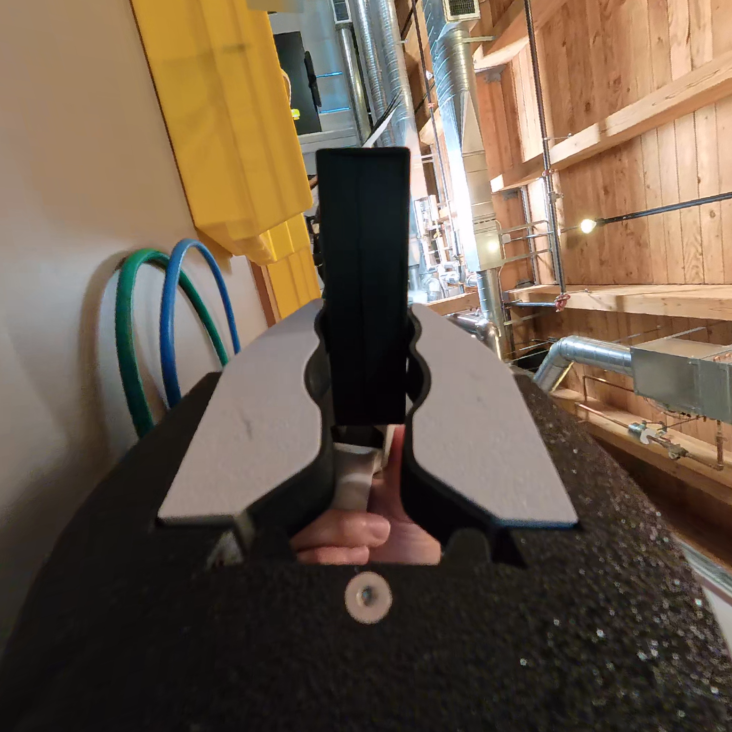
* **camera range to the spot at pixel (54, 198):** 5.1 inches
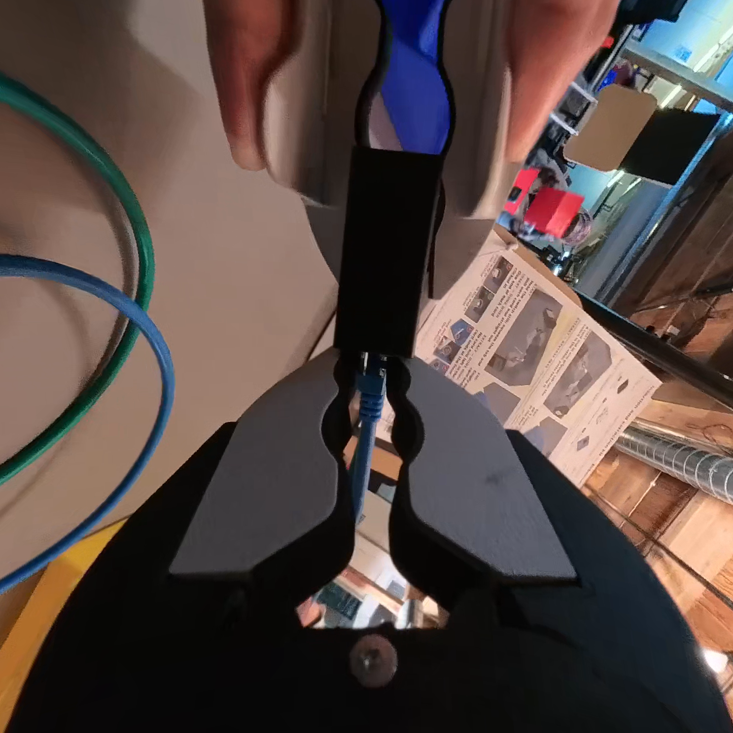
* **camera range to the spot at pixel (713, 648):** 99.5 inches
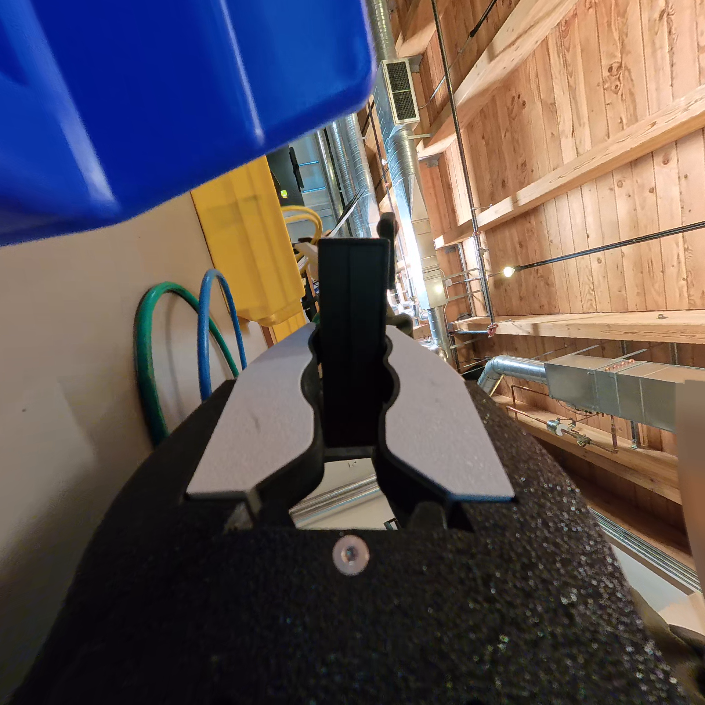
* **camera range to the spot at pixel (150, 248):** 7.8 inches
